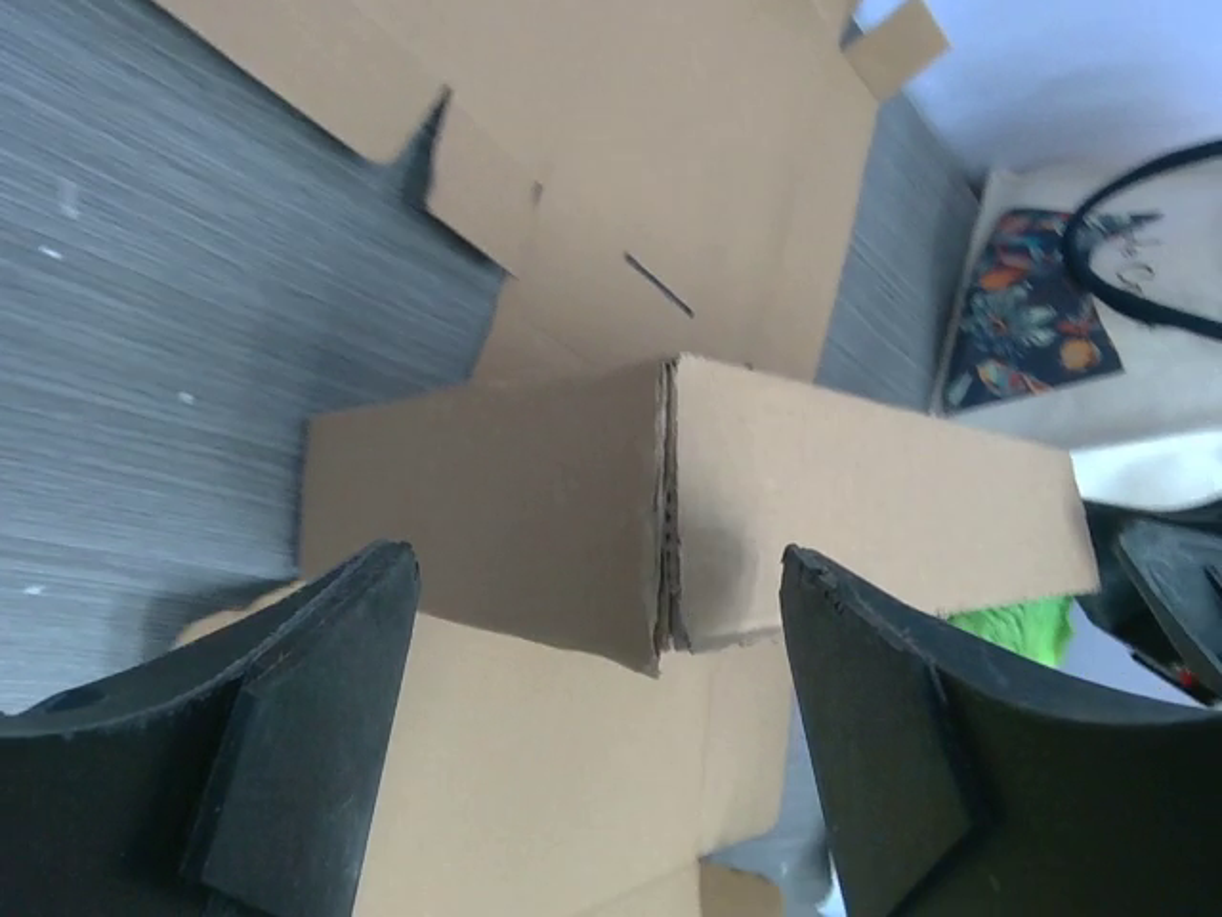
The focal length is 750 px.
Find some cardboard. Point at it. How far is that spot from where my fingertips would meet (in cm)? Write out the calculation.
Where the fingertips would meet: pixel (595, 554), depth ≈ 14.9 cm
Cardboard: pixel (608, 514), depth ≈ 15.8 cm
Forward = object depth - fingertip depth = 15.8 - 14.9 = 0.9 cm
Right of the fingertips ≈ 0.2 cm
Down from the fingertips ≈ -0.7 cm
Straight-line distance = √(forward² + right² + down²) = √(0.9² + 0.2² + (-0.7)²) = 1.2 cm
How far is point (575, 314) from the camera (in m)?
0.368
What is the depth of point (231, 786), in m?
0.075
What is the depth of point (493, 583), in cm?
18.4
